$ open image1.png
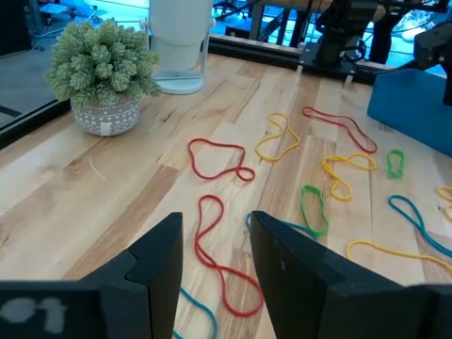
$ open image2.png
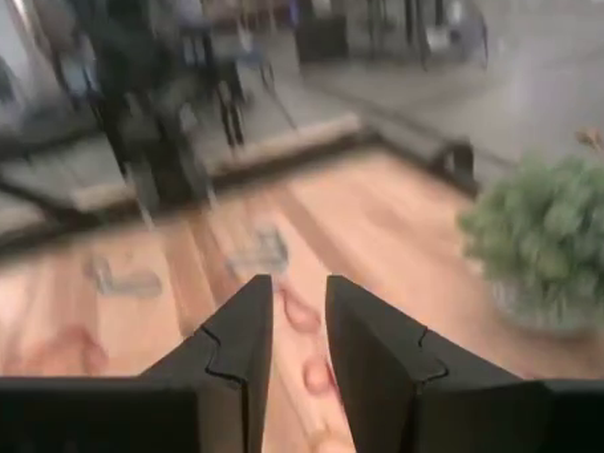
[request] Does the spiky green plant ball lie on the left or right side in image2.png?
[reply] right
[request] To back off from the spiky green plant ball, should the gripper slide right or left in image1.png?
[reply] right
